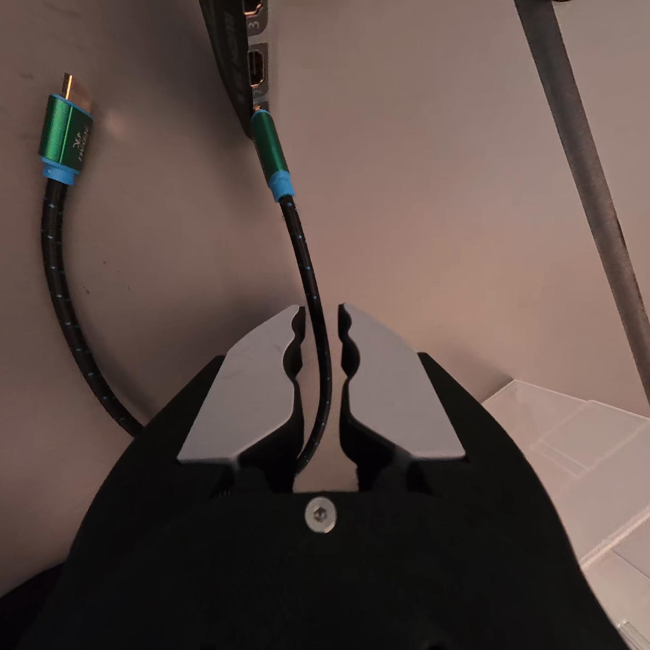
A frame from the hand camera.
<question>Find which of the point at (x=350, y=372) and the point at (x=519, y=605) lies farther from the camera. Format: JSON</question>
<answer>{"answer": "point at (x=350, y=372)"}</answer>
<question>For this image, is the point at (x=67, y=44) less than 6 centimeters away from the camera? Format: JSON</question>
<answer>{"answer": false}</answer>
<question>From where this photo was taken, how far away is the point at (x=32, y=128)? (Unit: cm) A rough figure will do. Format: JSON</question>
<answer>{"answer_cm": 13}</answer>
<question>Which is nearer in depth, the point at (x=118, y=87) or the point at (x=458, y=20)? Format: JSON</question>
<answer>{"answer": "point at (x=118, y=87)"}</answer>
